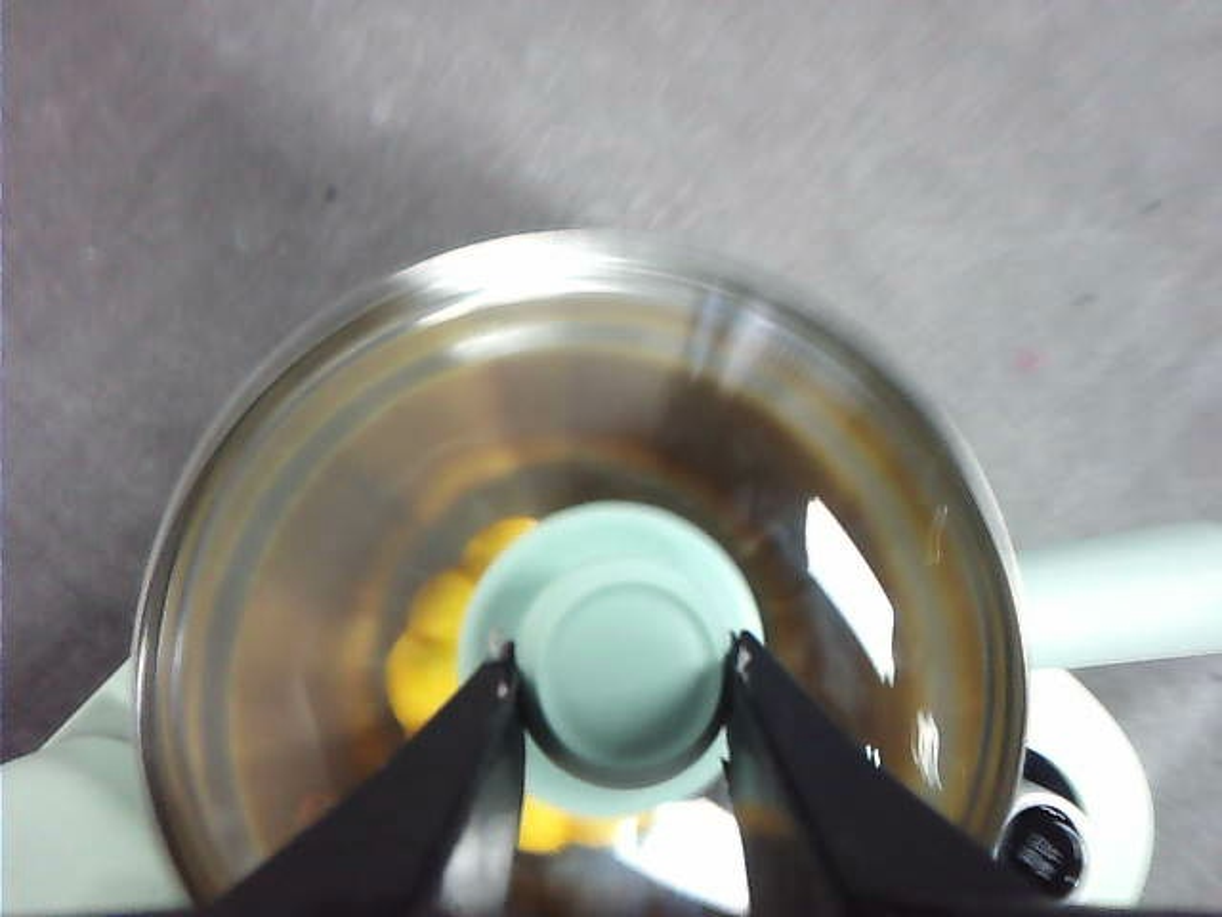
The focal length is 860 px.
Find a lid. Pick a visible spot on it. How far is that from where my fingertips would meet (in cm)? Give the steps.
Where the fingertips would meet: pixel (632, 667), depth ≈ 12.3 cm
Lid: pixel (520, 381), depth ≈ 16.9 cm
Forward = object depth − fingertip depth = 16.9 − 12.3 = 4.6 cm
Right of the fingertips ≈ -2.1 cm
Down from the fingertips ≈ -4.5 cm
Total distance = √(forward² + right² + down²) = √(4.6² + (-2.1)² + (-4.5)²) = 6.8 cm
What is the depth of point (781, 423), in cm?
17.3
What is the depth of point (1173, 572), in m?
0.202
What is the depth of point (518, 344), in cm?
16.7
